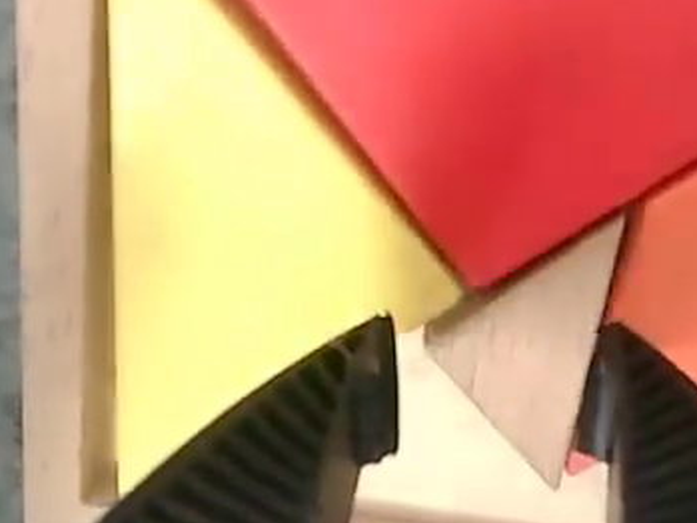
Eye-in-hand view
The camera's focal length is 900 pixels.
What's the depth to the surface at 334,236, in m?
0.129
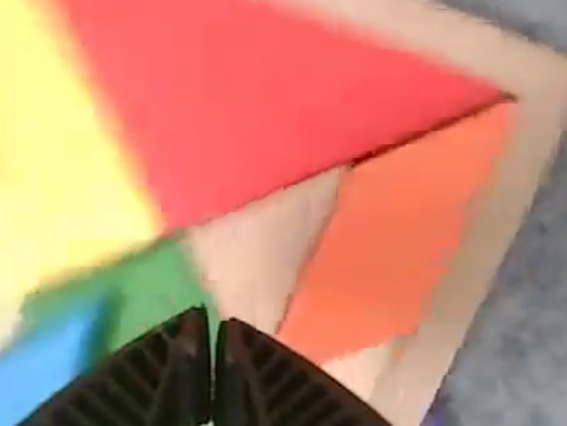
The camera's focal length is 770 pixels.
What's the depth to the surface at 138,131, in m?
0.143
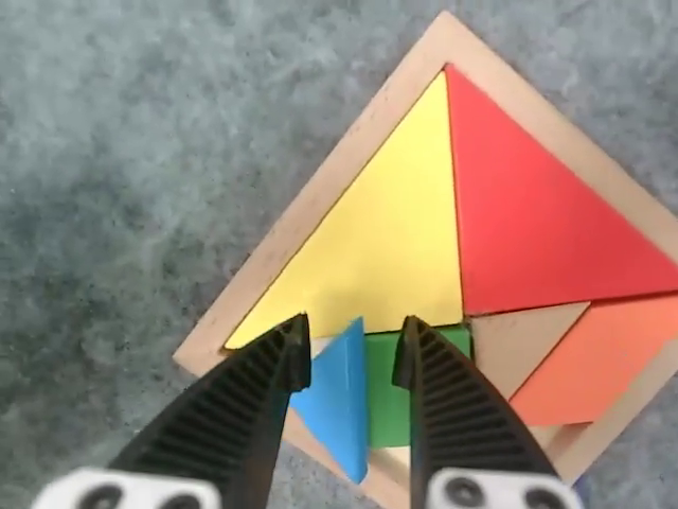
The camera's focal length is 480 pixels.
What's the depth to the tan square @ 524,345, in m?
0.141
